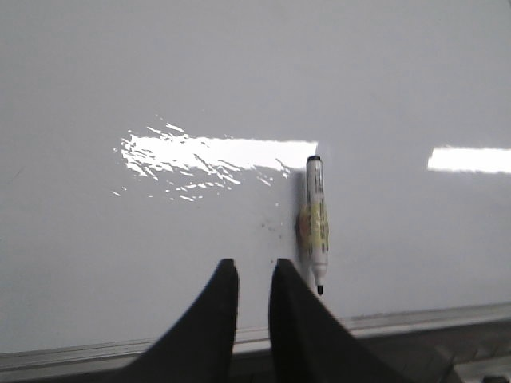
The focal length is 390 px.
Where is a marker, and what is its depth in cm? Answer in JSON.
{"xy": [318, 223], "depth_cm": 34.9}
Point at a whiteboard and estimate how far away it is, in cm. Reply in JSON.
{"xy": [117, 89], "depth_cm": 35.2}
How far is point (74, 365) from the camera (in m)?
0.27
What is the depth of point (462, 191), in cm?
46.1
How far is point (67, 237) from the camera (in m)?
0.30
